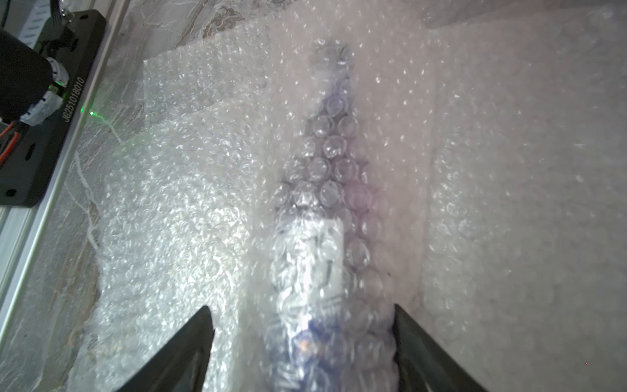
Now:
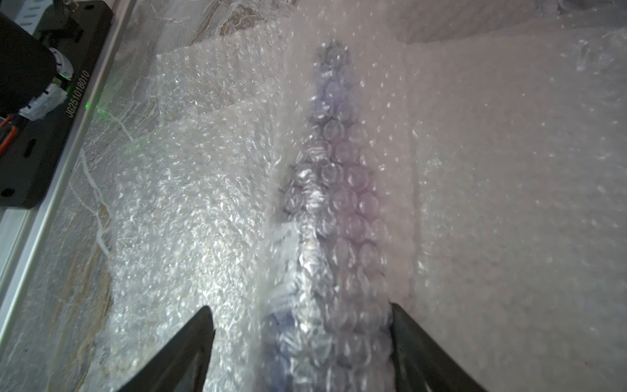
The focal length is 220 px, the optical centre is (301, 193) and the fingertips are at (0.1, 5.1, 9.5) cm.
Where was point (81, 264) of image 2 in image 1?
[73, 258]
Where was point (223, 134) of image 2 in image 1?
[202, 135]
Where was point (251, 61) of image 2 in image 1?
[230, 61]
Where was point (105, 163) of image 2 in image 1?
[96, 164]
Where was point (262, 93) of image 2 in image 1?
[239, 93]
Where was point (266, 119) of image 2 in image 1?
[243, 119]
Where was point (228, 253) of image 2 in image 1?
[204, 249]
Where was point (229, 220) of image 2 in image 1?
[206, 217]
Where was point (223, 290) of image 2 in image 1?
[198, 284]
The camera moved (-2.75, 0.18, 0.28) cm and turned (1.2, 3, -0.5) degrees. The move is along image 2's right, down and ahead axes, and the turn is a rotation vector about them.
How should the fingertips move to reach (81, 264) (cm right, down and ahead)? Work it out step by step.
In image 1: (73, 258)
Lens distortion: small
Without the rotation = (73, 258) rotated by (-1.2, -3, 0.5) degrees = (45, 265)
Disparity in x = 45 - 81 = -36 px
Pixels from centre = 45 - 301 = -256 px
Depth = (focal length * move right - pixels from centre * move ahead) / disparity = (220 * (-2.75) - (-256) * 0.28) / (-36) = (-605 - (-71.68)) / (-36) = -533.32 / (-36) = 14.8 cm
Right of the camera ~ -14.9 cm
Down from the camera ~ 4.5 cm
Offset = (right, down, depth) - fingertips = (-14.9, 4.5, 14.8) - (0.1, 5.1, 9.5) = (-15.0, -0.6, 5.3) cm
Would the fingertips close on that exact spot? no
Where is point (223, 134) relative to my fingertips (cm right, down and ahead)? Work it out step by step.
In image 1: (202, 135)
Lens distortion: small
Without the rotation = (202, 135) rotated by (-1.2, -3, 0.5) degrees = (189, 138)
Disparity in x = 189 - 223 = -34 px
Pixels from centre = 189 - 301 = -112 px
Depth = (focal length * move right - pixels from centre * move ahead) / disparity = (220 * (-2.75) - (-112) * 0.28) / (-34) = (-605 - (-31.36)) / (-34) = -573.64 / (-34) = 16.9 cm
Right of the camera ~ -6.0 cm
Down from the camera ~ -4.2 cm
Offset = (right, down, depth) - fingertips = (-6.0, -4.2, 16.9) - (0.1, 5.1, 9.5) = (-6.1, -9.3, 7.4) cm
Would the fingertips close on that exact spot? no
